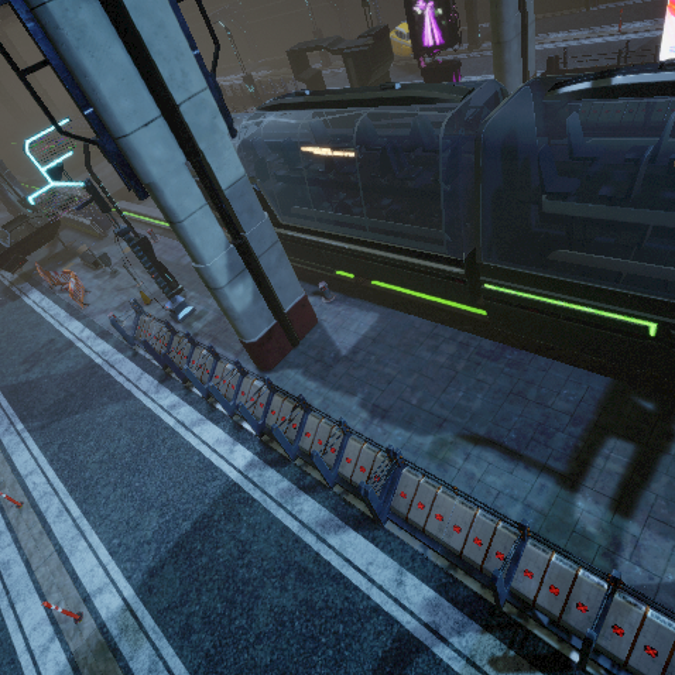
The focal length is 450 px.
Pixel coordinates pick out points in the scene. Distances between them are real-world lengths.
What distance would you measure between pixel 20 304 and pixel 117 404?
11455 mm

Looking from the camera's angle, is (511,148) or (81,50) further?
(511,148)

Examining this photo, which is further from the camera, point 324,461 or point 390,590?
point 324,461

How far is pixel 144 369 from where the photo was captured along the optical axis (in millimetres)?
14246

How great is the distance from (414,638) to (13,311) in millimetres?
21590

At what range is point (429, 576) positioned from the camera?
7.65 meters

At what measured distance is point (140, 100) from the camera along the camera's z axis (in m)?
7.97

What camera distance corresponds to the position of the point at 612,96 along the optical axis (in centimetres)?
687

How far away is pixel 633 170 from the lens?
8189 mm

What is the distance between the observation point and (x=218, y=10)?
3933 centimetres

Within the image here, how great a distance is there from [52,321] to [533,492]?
18.8 meters

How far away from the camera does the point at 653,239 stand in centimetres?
944

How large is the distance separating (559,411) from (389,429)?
3.45 m

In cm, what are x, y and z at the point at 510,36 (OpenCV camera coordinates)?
(613, -1070, 1600)

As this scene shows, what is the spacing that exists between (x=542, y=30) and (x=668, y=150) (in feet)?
72.6

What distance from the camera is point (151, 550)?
9.64 metres

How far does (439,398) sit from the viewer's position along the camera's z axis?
1007 centimetres

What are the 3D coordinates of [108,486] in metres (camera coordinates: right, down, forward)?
(-5.74, 3.72, 11.28)

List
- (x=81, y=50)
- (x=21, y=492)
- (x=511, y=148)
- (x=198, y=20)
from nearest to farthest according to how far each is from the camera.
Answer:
(x=81, y=50), (x=511, y=148), (x=21, y=492), (x=198, y=20)

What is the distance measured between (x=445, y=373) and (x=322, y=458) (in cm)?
362

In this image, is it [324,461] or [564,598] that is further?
[324,461]

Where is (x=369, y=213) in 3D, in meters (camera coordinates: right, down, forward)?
(0.95, -3.74, 13.65)

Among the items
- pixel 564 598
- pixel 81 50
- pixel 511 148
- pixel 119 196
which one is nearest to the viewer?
pixel 564 598
